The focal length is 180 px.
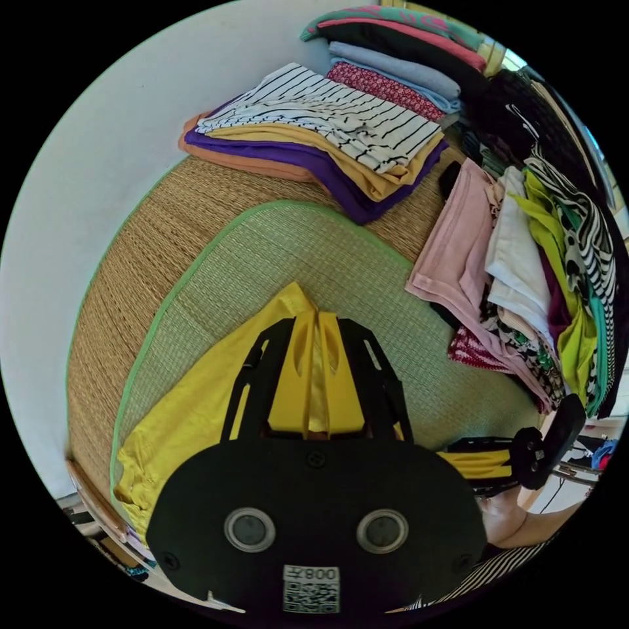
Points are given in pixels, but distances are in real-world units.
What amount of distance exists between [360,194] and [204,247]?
290 millimetres

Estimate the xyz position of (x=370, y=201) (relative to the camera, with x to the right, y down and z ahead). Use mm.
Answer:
(91, -201, 267)

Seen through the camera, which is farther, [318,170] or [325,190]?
[325,190]

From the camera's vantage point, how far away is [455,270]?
0.25m

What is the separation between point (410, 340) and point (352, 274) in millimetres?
140

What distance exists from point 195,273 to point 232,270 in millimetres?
78

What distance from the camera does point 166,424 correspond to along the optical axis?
0.801 feet

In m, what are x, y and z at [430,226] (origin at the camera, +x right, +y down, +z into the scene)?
(0.231, -0.191, 0.303)

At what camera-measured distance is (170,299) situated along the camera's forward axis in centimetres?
27.6

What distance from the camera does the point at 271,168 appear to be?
272 mm

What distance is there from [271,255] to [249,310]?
0.10 meters

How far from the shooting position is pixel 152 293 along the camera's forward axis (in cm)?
28.0

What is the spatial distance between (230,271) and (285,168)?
0.682 ft

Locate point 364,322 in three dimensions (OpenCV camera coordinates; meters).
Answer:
(0.073, 0.002, 0.275)

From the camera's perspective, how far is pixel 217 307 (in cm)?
27.7

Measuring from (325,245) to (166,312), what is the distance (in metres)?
0.31

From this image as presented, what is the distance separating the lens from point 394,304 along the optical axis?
0.28 m

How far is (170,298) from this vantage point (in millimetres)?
276

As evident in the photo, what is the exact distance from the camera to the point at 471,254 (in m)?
0.23
